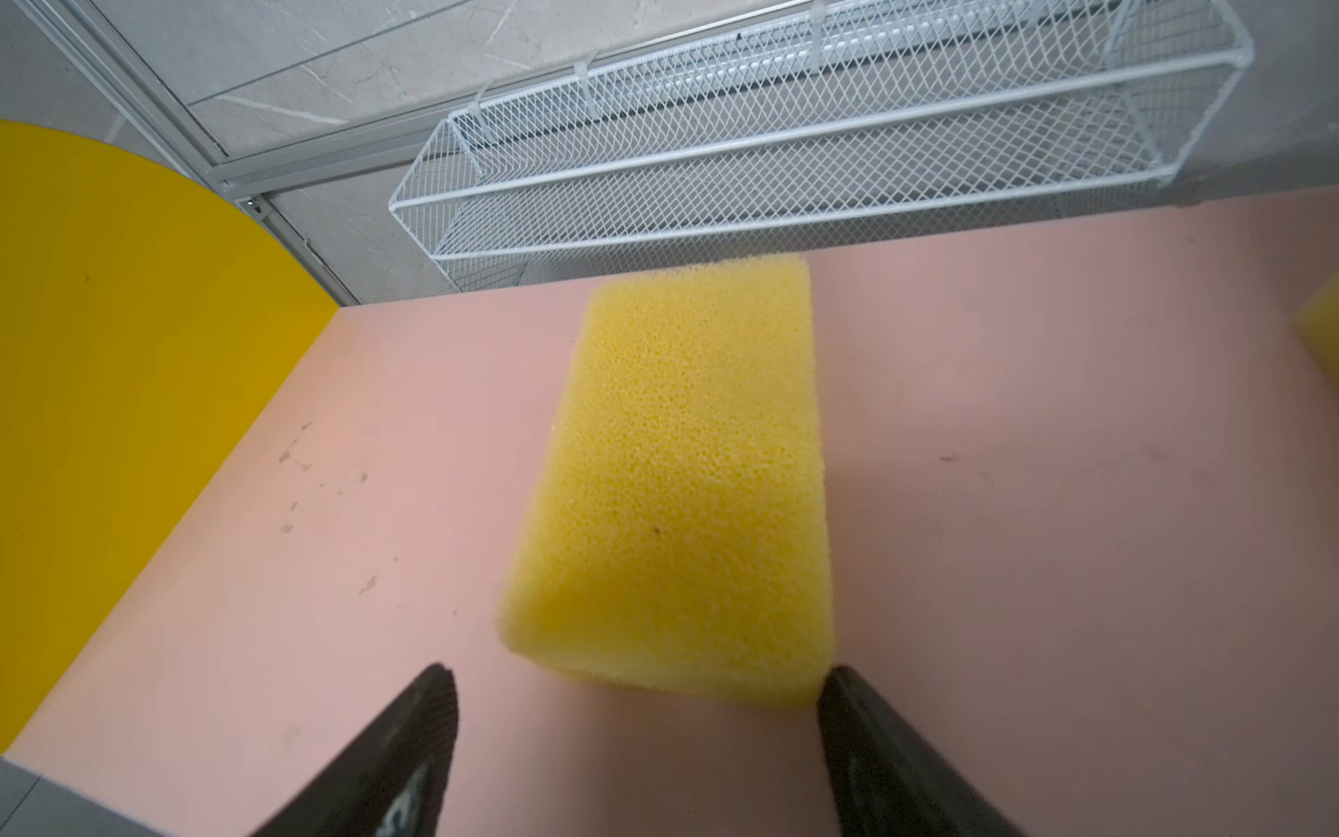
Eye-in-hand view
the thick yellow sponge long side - 10.9 centimetres
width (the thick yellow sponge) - 6.7 centimetres
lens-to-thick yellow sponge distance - 10.8 centimetres
